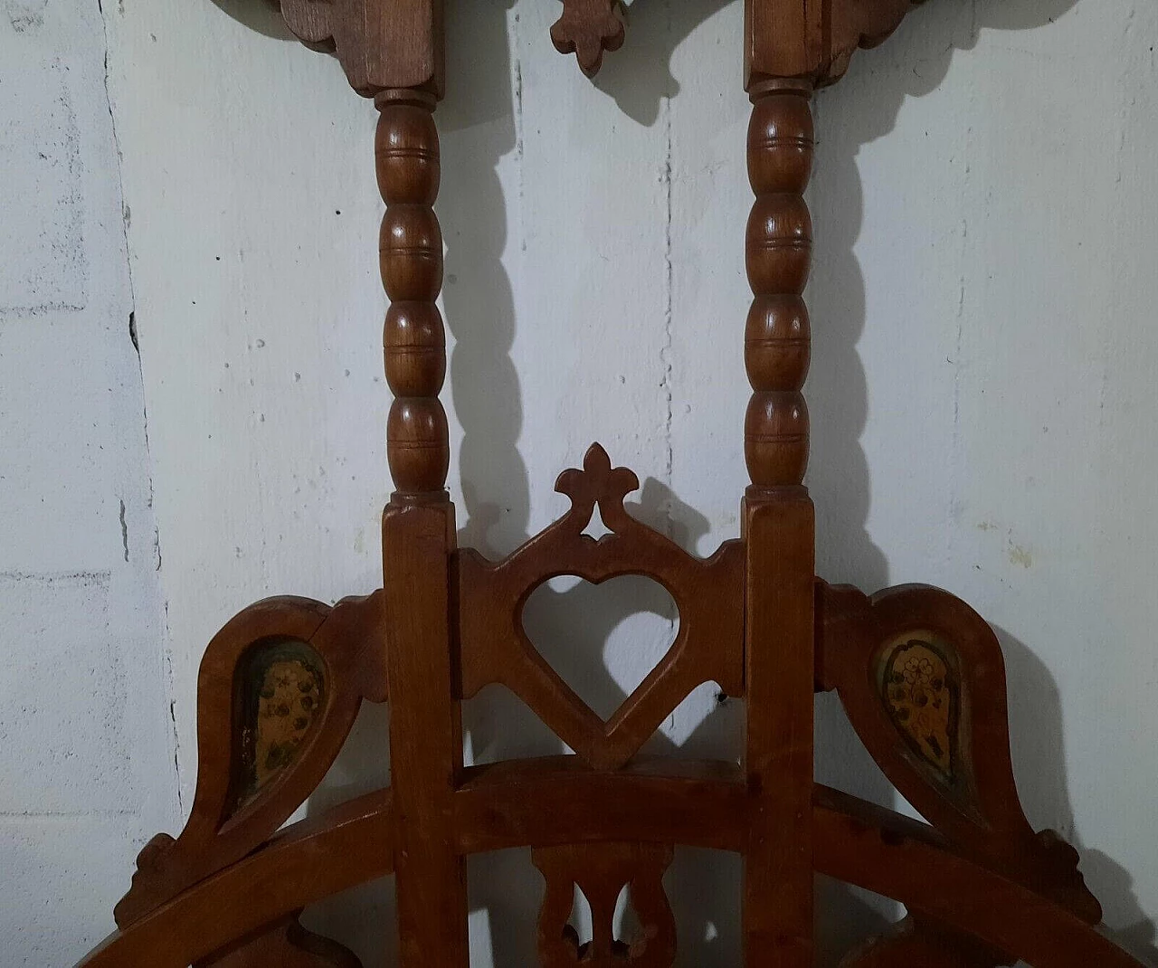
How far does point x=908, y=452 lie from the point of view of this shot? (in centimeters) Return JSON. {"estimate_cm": 87.6}
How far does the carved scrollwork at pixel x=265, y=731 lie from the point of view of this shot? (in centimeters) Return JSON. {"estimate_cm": 84.3}
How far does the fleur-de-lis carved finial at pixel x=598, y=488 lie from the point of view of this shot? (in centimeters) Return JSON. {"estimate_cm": 80.7}
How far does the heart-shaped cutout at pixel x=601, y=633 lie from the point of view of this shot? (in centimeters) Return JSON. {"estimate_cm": 89.4}
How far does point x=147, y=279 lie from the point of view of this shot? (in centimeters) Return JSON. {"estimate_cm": 86.4}
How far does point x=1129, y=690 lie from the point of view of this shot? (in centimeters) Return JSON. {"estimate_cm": 89.8}
